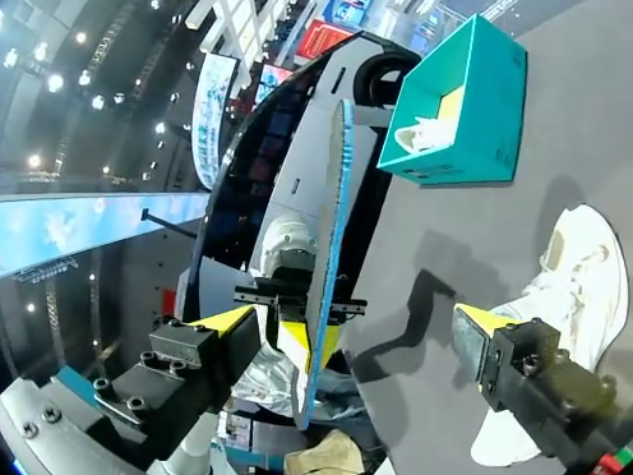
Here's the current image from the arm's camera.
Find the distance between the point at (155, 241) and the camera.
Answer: Looks like 634.6 centimetres.
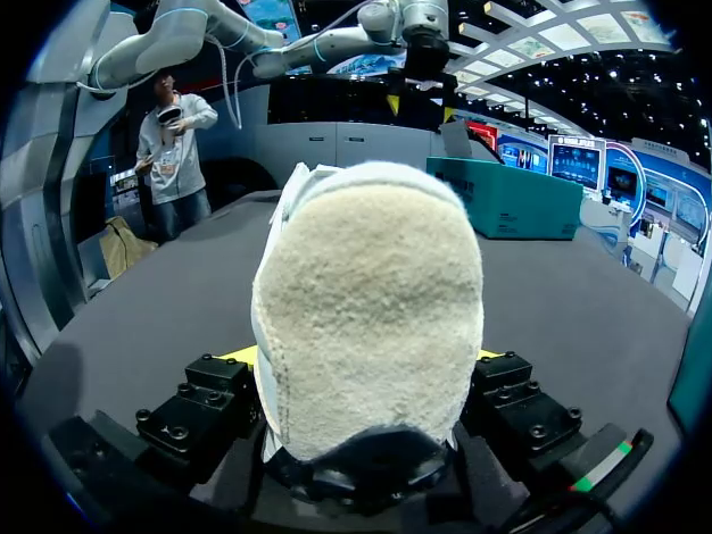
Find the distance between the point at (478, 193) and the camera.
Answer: Looks like 41.4 centimetres.
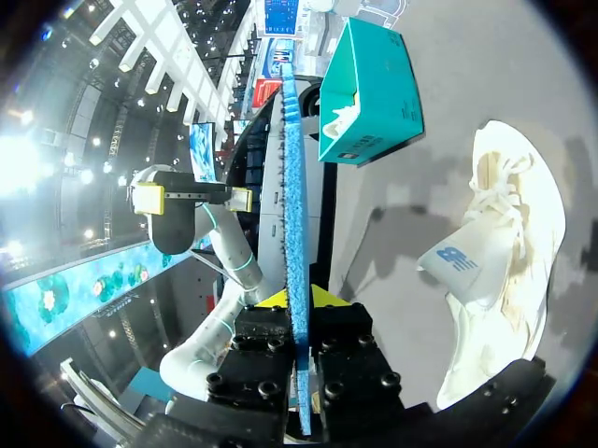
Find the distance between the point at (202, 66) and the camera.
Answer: Looks like 545.9 centimetres.
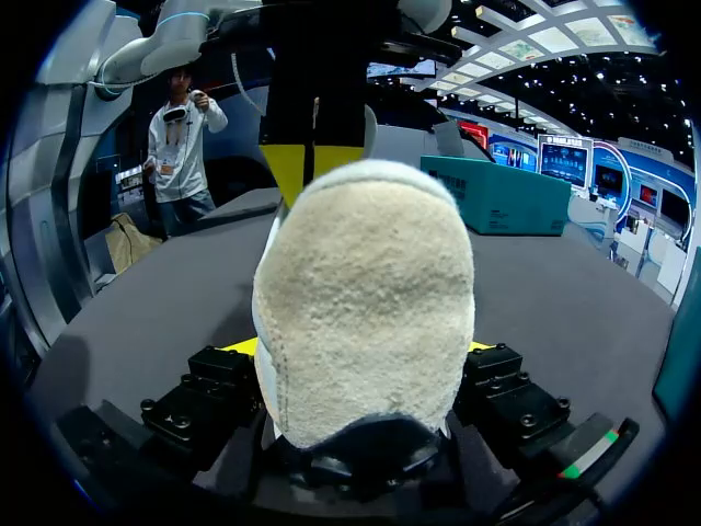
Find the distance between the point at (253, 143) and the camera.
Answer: Looks like 218.9 centimetres.
